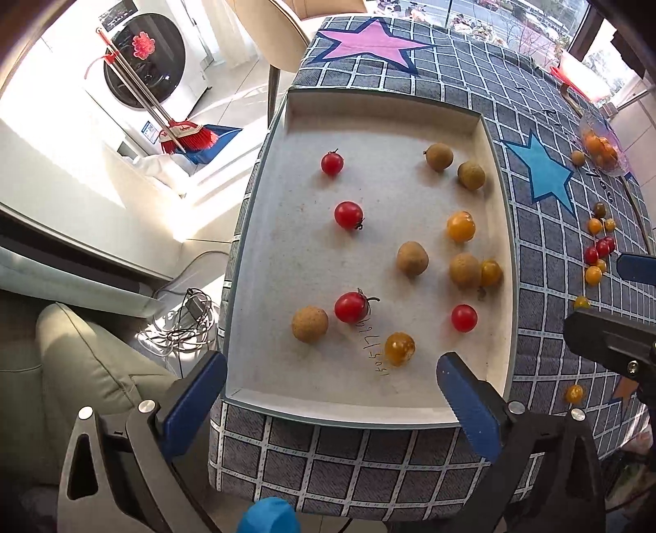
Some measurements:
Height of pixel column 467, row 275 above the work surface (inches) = 0.9
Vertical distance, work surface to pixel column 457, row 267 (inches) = 0.8
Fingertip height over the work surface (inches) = 2.4
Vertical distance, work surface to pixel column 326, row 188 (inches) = 0.0
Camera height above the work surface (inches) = 7.7
